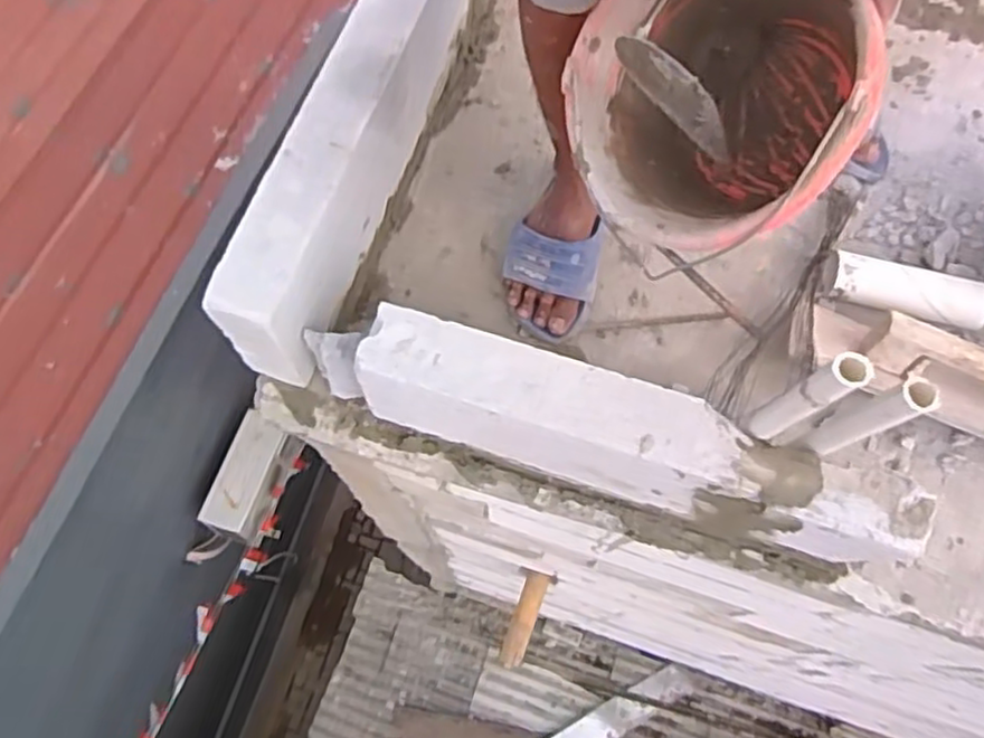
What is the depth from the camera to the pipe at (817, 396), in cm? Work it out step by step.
Edge pixels: (745, 430), (868, 359)
True size parallel to the image plane ≈ 11.7 cm
Size in the image = √((868 − 745)² + (430 − 359)²) = 142 px
Focal length ≈ 770 px
Depth = focal length × true size / size in the image = 770 × 11.7 / 142 = 63.4 cm
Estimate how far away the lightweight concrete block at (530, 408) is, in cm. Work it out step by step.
Edge pixels: (353, 362), (756, 487)
True size parallel to the image plane ≈ 44.4 cm
Size in the image = √((756 − 353)² + (487 − 362)²) = 422 px
Depth = focal length × true size / size in the image = 770 × 44.4 / 422 = 81.0 cm
